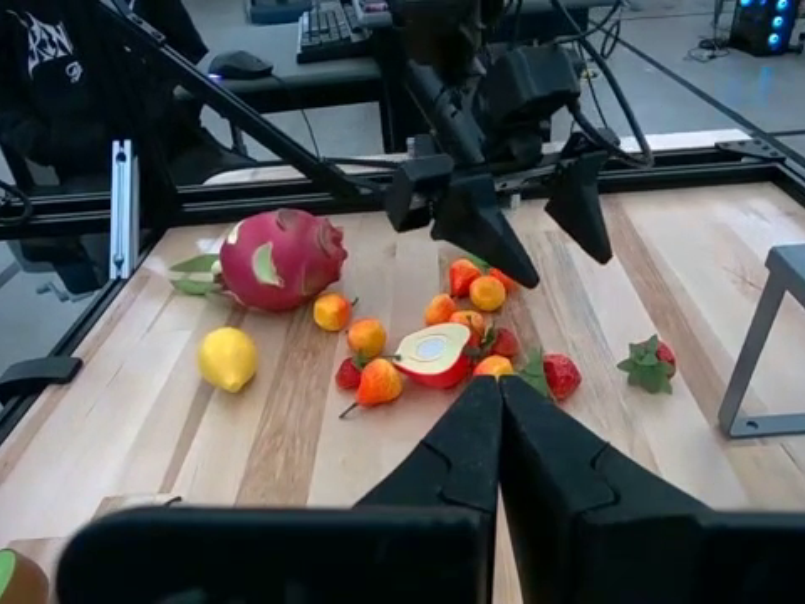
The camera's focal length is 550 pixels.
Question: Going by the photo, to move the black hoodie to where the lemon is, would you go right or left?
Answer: right

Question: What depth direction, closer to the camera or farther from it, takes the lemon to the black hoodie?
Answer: farther

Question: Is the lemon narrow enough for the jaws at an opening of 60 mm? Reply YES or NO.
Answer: YES

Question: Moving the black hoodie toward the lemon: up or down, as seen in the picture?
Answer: down

